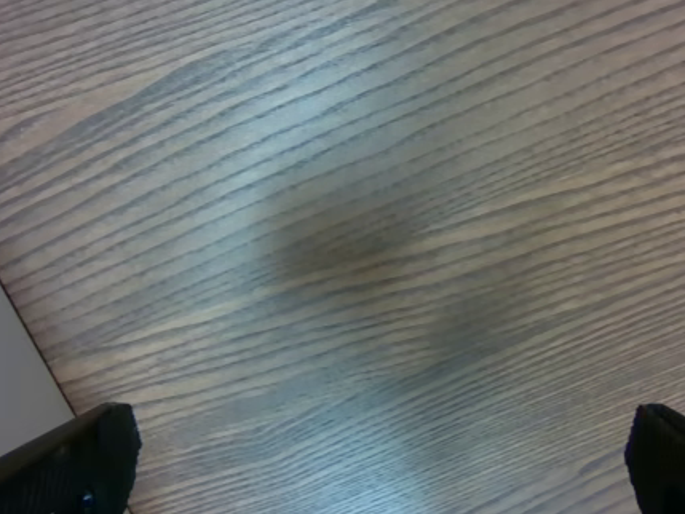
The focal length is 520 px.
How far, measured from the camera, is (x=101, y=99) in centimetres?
26.0

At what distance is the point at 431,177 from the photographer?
0.883 ft

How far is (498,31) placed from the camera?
0.26 metres

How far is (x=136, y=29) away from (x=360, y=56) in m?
0.11

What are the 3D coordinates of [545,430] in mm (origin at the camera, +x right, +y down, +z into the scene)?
(118, 100, 295)

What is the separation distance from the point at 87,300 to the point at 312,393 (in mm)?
128

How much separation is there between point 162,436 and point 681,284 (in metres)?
0.30

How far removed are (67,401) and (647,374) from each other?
1.061 ft

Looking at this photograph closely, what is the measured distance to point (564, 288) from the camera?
281mm

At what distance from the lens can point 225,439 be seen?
0.29m

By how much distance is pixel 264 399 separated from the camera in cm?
28.7

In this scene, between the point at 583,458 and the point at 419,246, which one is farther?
the point at 583,458

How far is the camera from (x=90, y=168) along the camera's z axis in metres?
0.27

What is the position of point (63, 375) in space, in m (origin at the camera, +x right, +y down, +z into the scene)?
(-0.147, 0.063, 0.283)

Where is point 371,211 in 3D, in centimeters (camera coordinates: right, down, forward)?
(1.6, -2.4, 27.2)

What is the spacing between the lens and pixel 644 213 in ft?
0.90

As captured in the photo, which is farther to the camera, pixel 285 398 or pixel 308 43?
pixel 285 398

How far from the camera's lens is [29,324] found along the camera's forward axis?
0.28 meters

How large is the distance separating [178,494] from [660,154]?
1.067ft

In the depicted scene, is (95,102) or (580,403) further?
(580,403)

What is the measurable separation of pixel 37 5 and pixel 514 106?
0.788 feet
